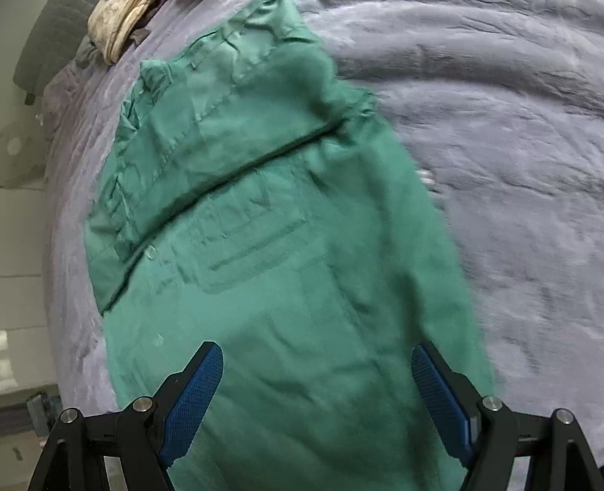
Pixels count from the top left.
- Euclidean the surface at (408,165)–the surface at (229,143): 15.1 cm
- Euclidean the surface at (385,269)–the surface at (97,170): 56.6 cm
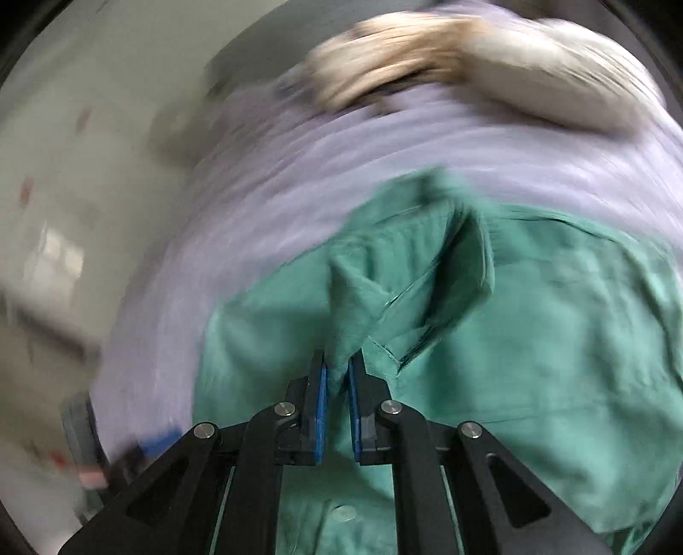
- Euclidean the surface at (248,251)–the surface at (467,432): 37.0 cm
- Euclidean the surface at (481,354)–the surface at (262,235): 33.7 cm
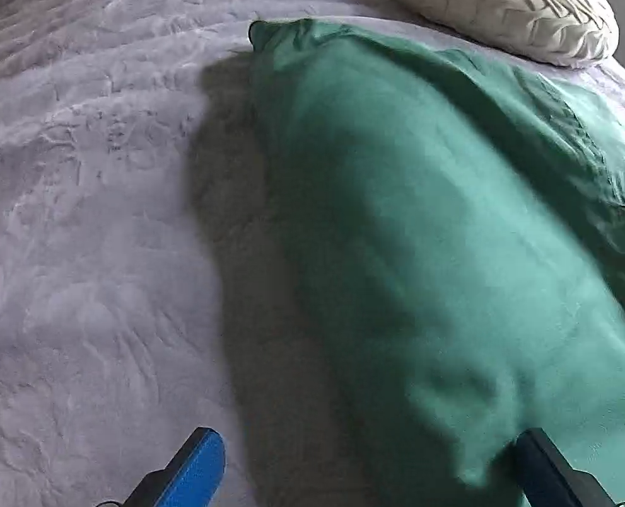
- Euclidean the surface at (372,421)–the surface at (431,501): 3.3 cm
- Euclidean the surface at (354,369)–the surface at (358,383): 0.5 cm
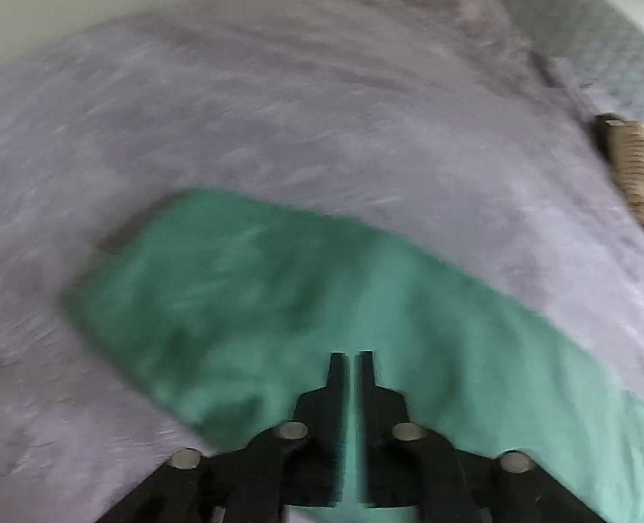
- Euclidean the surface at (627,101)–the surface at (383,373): 157.1 cm
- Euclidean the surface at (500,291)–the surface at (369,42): 45.8 cm
